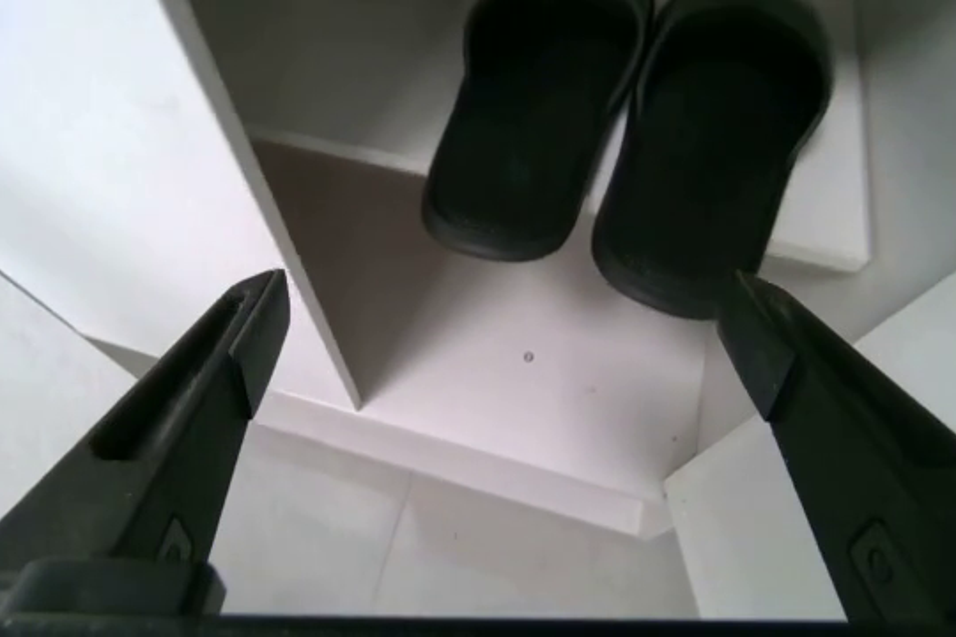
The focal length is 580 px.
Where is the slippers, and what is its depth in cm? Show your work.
Location: (533, 126)
Edges: (455, 102), (606, 141)
Span in the image = sqrt((606 - 455)^2 + (141 - 102)^2) = 156 px
Real span: about 6.5 cm
Depth = focal length * real span / span in the image = 580 * 6.5 / 156 = 24.2 cm
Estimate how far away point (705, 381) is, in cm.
39.9
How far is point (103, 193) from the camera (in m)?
0.237
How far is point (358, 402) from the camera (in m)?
0.413
